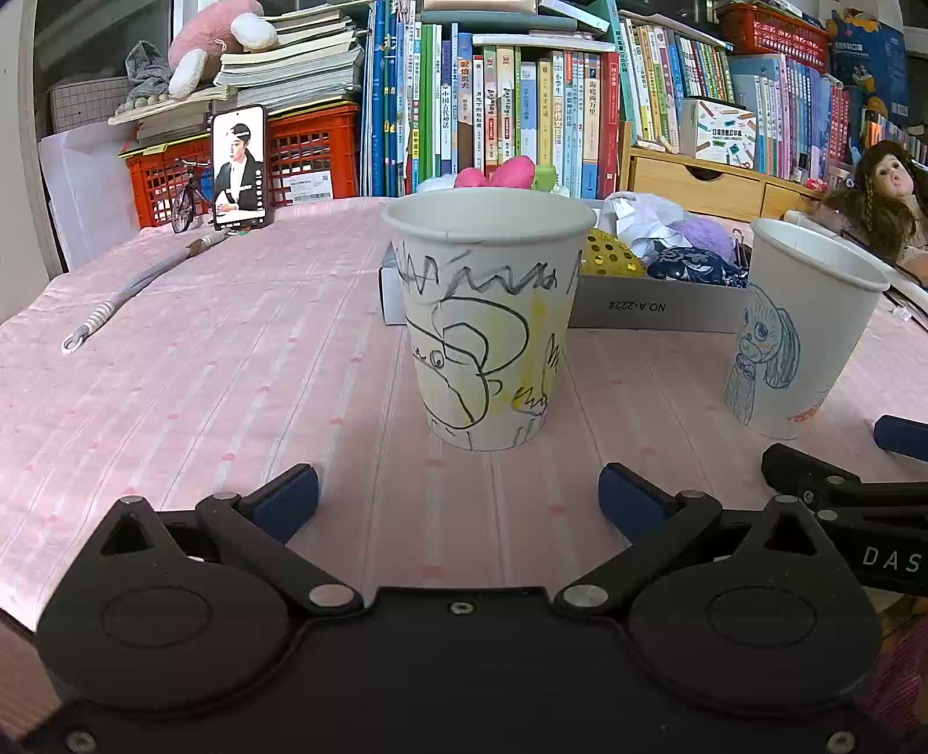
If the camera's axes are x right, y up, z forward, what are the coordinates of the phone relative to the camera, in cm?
(-27.6, 29.0, 43.0)
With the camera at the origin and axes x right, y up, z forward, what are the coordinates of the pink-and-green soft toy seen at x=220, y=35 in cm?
(-33.1, 45.3, 39.1)
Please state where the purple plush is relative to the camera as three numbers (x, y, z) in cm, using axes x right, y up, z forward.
(19.1, 10.6, 29.6)
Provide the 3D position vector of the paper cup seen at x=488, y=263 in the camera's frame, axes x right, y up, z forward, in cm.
(0.7, 2.9, 11.9)
